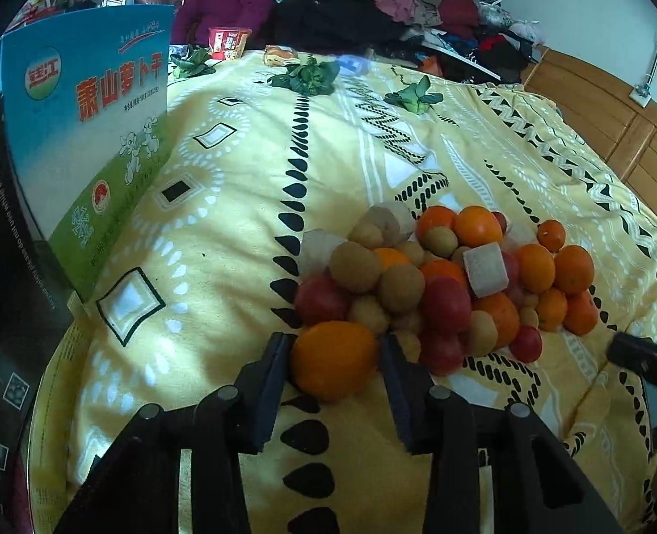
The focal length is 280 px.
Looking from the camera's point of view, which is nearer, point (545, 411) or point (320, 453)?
point (320, 453)

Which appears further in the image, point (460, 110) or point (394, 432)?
point (460, 110)

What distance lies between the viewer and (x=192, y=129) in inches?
9.61

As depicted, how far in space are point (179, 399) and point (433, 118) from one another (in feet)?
1.875

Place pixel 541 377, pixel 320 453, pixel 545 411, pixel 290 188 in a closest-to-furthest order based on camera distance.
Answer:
pixel 320 453, pixel 545 411, pixel 541 377, pixel 290 188

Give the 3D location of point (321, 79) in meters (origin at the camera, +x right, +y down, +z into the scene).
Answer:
(-0.016, -0.332, 0.405)

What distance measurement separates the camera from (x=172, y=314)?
113mm

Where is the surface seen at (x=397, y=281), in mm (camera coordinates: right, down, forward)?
(33, 7, 129)

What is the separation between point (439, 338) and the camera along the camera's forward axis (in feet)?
0.430

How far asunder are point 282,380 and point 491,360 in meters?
0.130

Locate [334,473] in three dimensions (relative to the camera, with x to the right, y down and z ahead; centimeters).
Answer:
(0.2, 7.9, 8.3)

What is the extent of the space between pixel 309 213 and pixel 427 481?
0.177 meters

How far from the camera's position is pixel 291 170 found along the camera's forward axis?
0.218 metres

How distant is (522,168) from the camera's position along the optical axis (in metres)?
0.401

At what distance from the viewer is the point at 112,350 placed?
0.097m

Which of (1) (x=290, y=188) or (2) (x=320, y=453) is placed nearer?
(2) (x=320, y=453)

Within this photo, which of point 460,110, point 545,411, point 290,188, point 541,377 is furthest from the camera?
point 460,110

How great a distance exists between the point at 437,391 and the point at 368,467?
4.8 cm

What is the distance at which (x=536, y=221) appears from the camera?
0.926 feet

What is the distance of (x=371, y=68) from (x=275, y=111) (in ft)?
2.439

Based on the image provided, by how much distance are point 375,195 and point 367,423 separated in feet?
0.601

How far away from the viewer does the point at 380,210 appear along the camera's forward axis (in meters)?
0.190

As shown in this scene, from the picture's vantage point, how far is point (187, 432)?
0.062m
